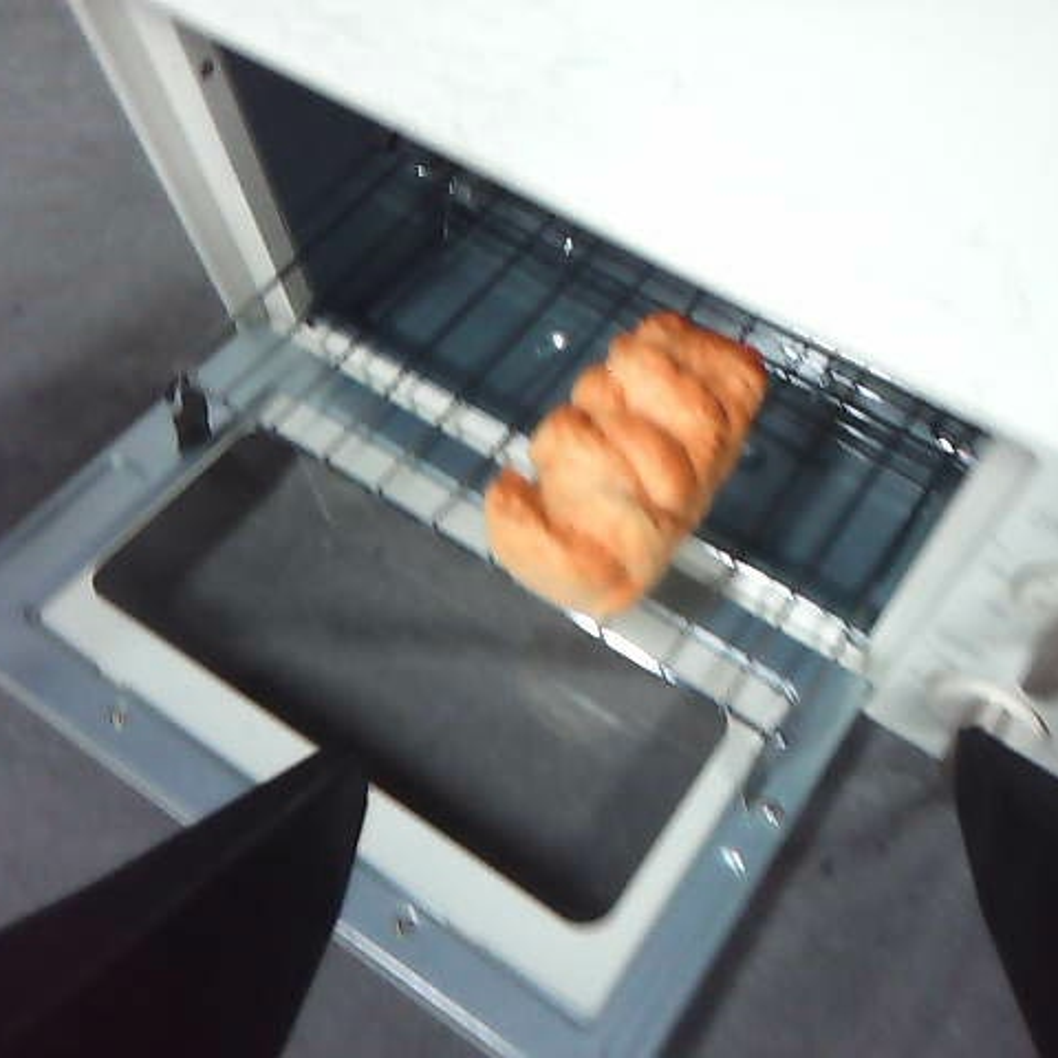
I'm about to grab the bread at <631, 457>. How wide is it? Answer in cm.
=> Maybe 5.4 centimeters.
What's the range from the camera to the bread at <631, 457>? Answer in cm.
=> Close to 29.5 centimeters.
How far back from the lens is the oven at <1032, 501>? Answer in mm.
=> The depth is 223 millimeters.
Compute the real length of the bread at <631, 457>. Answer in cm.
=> I make the bread at <631, 457> about 10.2 centimeters.
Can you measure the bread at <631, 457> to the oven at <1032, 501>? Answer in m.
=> That's roughly 0.118 meters.
